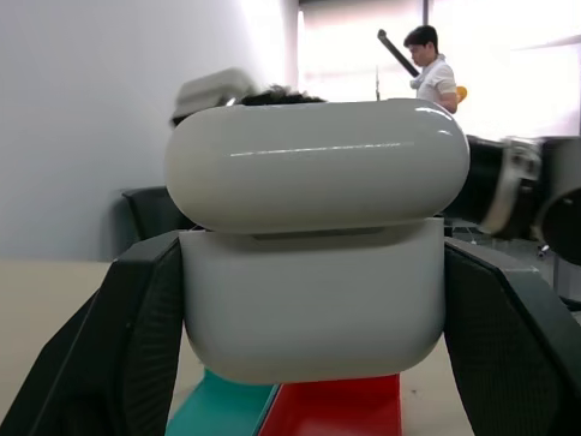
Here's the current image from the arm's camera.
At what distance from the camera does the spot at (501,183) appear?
roughly 11.5 in

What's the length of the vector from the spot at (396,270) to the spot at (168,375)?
roughly 1.8 in

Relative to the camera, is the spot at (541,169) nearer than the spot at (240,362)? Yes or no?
no

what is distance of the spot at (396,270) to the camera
roughly 3.4 in

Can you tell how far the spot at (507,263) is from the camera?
roughly 3.2 in

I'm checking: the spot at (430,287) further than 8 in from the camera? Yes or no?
no

